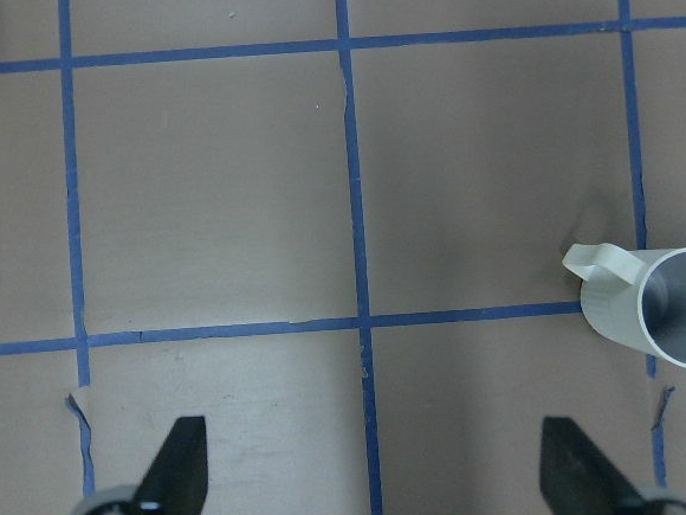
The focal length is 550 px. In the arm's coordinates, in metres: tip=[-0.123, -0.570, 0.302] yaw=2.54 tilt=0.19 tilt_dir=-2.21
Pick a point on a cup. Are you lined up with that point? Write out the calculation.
Cup: at (640, 295)
Where the gripper would land: (343, 328)
Error right in the picture: about 0.199 m
Error up in the picture: about 0.028 m
Picture right, in the arm's axes = (cos(yaw), sin(yaw)) = (cos(2.54), sin(2.54)) = (-0.824, 0.566)
Picture up, in the arm's axes = (-sin(yaw), cos(yaw)) = (-0.566, -0.824)
Move = error right * picture right + error up * picture up = 0.199 * (-0.824, 0.566) + 0.028 * (-0.566, -0.824) = (-0.180, 0.090) m
Target = tip + move = (-0.123, -0.570) + (-0.180, 0.090) = (-0.303, -0.480) m
Length of the move = sqrt((-0.180)^2 + 0.090^2) = 0.201 m
Lined up (within 0.02 m)? 0.201 >= 0.02, so no
